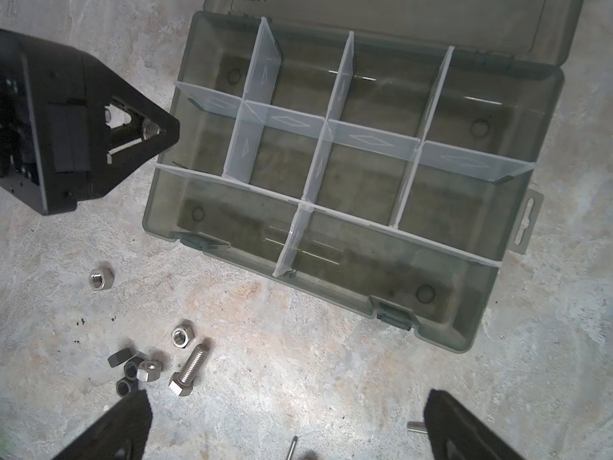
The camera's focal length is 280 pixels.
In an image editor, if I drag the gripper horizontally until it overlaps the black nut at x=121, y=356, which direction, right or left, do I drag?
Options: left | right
left
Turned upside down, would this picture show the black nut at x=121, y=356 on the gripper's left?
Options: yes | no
no
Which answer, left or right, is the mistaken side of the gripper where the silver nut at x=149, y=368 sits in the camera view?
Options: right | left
right
